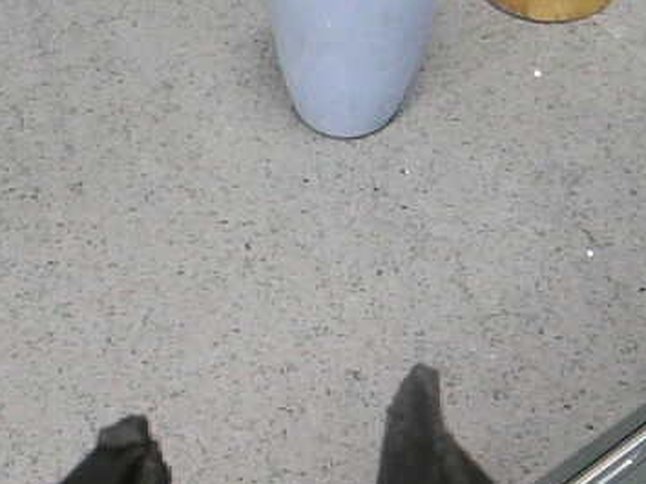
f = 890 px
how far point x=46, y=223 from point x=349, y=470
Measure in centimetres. 18.6 centimetres.
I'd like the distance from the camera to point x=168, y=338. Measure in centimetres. 38.7 centimetres.
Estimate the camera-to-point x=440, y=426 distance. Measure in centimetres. 10.8 centimetres.
